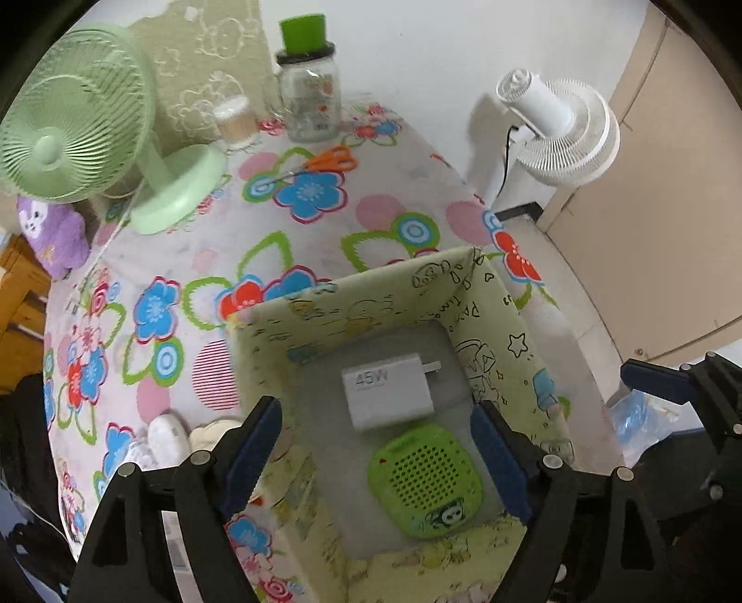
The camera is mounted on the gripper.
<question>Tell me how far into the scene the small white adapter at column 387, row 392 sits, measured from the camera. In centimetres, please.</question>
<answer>From the viewpoint of this photo, the small white adapter at column 387, row 392 is 18.8 centimetres away.</answer>
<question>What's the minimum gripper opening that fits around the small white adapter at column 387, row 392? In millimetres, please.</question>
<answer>The estimated width of the small white adapter at column 387, row 392 is 55 millimetres.</answer>
